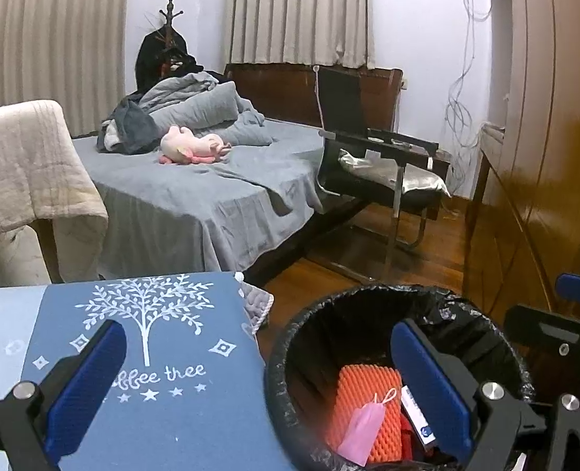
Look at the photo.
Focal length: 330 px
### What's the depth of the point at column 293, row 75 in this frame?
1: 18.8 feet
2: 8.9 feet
2

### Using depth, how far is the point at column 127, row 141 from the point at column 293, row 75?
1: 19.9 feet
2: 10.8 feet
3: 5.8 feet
3

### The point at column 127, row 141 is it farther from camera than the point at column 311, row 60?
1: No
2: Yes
1

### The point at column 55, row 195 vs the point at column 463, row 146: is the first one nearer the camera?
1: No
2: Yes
2

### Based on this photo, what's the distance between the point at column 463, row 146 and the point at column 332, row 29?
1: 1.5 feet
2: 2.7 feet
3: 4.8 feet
3

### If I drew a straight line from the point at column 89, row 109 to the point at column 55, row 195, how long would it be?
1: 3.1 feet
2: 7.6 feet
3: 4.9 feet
2

